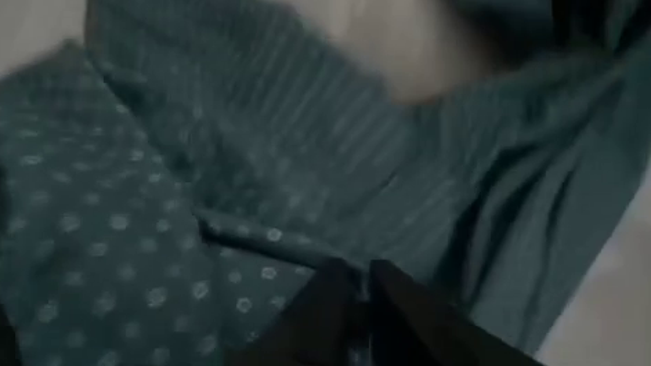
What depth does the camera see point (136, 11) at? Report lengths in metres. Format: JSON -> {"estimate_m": 0.25}
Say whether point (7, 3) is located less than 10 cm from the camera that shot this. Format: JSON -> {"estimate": false}
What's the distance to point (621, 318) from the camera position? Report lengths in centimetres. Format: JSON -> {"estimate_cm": 33}
